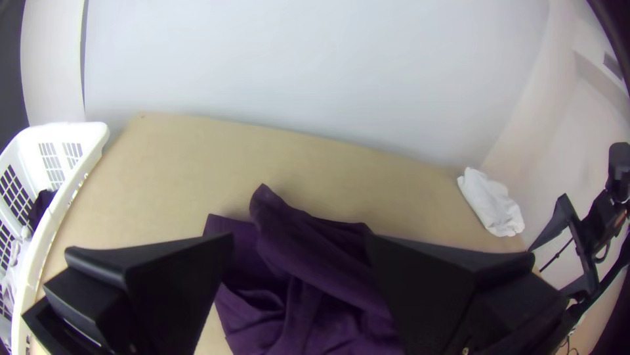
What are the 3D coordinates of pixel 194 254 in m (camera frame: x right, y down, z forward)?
(-0.036, 0.025, 0.070)

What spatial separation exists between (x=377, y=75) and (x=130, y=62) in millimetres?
782

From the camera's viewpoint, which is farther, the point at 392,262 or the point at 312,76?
the point at 312,76

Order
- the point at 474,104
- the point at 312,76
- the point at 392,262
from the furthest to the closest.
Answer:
the point at 474,104 → the point at 312,76 → the point at 392,262

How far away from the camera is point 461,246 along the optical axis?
1.235ft

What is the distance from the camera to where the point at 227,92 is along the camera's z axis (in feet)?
2.03

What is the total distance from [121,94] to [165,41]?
24.8 cm

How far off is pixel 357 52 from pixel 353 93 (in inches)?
5.29

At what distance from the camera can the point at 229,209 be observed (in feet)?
0.97

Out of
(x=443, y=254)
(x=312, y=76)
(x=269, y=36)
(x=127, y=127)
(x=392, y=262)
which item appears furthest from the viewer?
(x=312, y=76)

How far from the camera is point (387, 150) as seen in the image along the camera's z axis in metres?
0.83

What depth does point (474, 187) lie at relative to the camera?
20.89 inches

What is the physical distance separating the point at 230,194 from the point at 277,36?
0.47 m

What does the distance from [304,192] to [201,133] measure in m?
0.23

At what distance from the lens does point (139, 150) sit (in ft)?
1.06

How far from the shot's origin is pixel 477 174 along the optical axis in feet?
1.84

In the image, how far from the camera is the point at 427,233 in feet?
1.24

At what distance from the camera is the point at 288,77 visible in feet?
2.00

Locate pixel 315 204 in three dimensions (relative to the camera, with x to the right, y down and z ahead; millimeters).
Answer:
(27, 35, 353)

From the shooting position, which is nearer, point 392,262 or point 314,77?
point 392,262

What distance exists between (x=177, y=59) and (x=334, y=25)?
1.505 ft

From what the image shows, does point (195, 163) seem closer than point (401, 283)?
No

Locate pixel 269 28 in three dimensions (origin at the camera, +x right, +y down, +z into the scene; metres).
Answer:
(-0.080, -0.413, 0.507)
